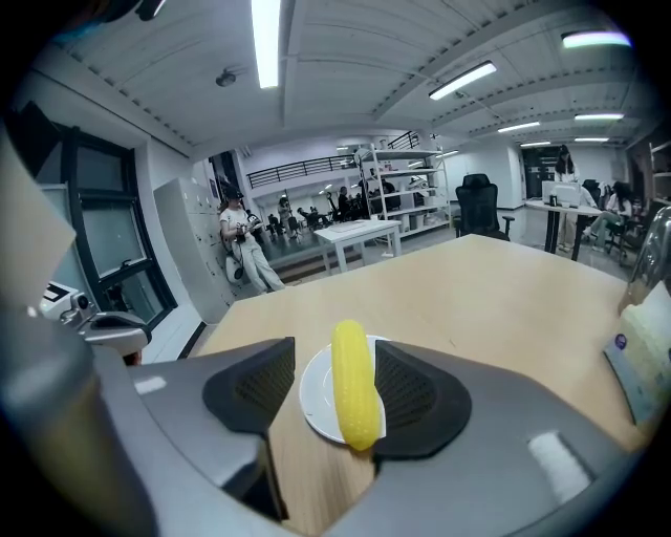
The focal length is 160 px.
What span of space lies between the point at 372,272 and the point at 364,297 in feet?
0.42

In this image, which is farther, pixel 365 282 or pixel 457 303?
pixel 365 282

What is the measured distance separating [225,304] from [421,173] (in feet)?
14.04

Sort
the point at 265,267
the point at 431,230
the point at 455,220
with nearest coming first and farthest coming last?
1. the point at 455,220
2. the point at 265,267
3. the point at 431,230

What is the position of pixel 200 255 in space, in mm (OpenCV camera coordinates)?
(-1543, -55, 1461)

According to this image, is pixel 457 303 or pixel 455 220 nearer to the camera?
pixel 457 303

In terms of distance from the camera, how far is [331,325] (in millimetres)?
304

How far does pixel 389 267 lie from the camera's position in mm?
476

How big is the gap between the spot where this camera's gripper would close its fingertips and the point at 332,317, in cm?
23.3

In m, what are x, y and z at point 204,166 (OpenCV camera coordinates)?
(-2.873, -2.042, 2.525)

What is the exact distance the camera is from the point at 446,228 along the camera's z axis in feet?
11.02

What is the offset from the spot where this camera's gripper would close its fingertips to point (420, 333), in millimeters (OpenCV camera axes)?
(147, 69, 127)

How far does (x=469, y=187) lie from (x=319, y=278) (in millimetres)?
2309

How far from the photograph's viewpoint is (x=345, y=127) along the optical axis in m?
2.68

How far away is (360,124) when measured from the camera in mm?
2629

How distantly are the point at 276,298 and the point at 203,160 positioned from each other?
4.12 m

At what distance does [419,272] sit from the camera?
0.41 metres

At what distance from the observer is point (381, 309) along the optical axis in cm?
31.4

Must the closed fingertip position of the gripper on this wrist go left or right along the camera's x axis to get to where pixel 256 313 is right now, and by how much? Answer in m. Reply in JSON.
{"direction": "left", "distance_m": 0.217}

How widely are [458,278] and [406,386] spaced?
0.37 m

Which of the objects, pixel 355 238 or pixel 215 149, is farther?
pixel 215 149

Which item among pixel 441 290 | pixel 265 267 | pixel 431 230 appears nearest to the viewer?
pixel 441 290

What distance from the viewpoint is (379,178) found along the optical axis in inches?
100.21

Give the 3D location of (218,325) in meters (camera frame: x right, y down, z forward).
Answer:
(-0.334, 0.184, 0.365)

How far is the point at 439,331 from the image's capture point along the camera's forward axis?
0.729ft

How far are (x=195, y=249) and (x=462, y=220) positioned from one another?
10.153 feet

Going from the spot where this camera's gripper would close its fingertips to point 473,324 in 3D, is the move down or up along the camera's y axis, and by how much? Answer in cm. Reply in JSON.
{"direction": "down", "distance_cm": 5.6}
